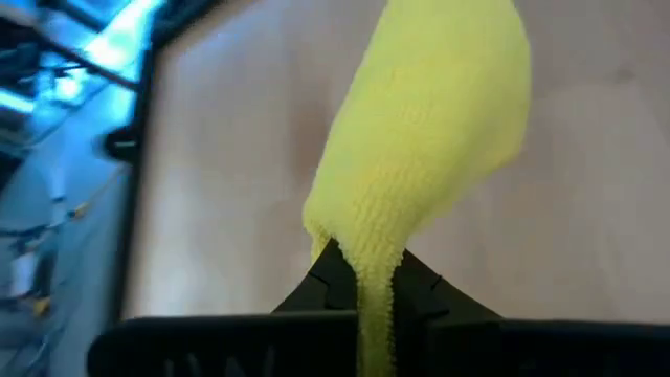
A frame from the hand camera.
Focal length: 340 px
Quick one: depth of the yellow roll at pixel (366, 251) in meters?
Depth: 0.085 meters.
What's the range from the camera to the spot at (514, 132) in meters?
Roughly 0.117 meters from the viewpoint.
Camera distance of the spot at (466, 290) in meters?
Approximately 0.193 meters.
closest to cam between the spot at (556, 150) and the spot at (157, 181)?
The spot at (556, 150) is closer.
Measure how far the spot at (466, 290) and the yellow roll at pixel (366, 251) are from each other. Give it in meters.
About 0.133 meters, straight-line.
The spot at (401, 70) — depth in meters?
About 0.106 meters from the camera.
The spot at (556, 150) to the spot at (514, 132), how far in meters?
Around 0.092 meters, point to point.
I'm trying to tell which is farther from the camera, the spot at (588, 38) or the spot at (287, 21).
The spot at (287, 21) is the more distant one.
